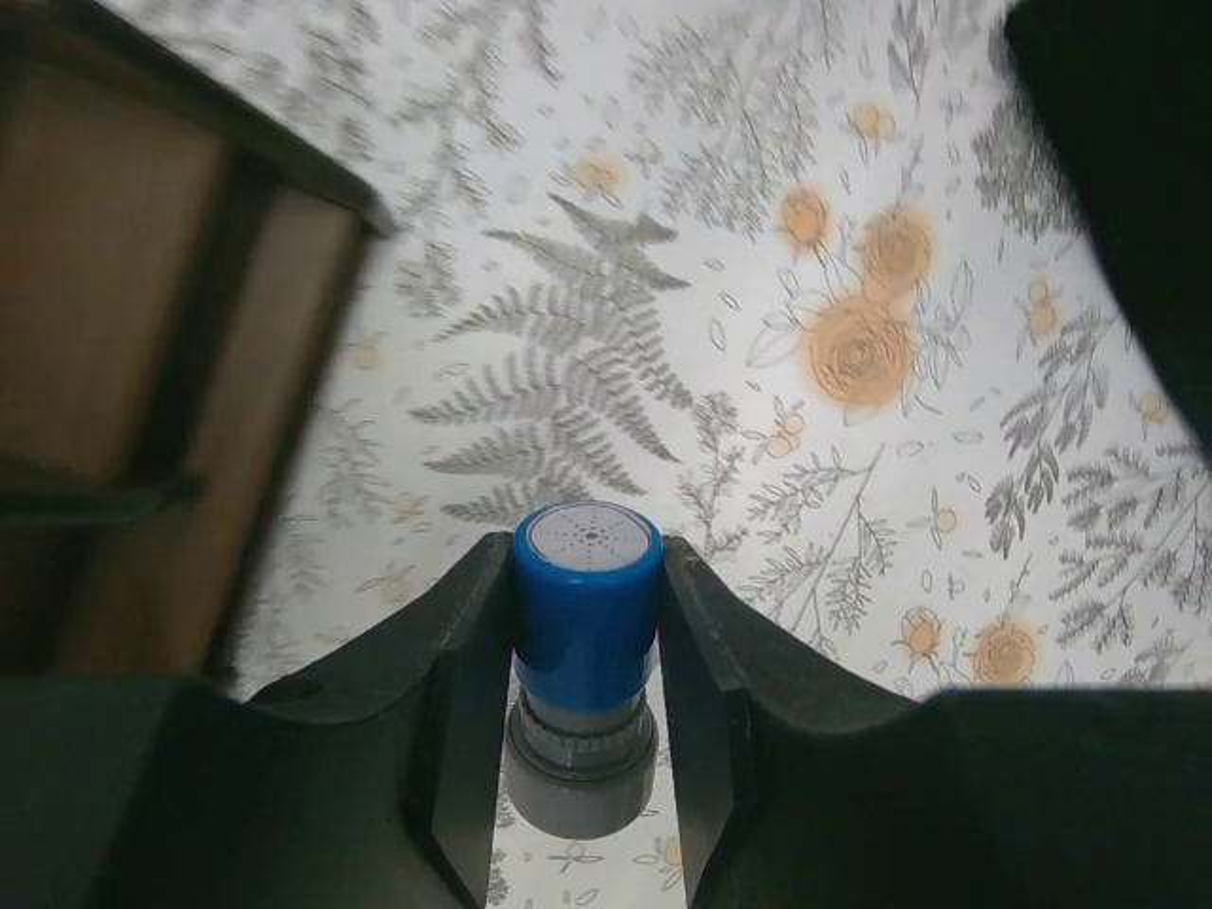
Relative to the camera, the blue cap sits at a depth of 12.7 cm.
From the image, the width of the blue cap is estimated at 2.3 cm.
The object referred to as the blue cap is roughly 3.8 cm long.
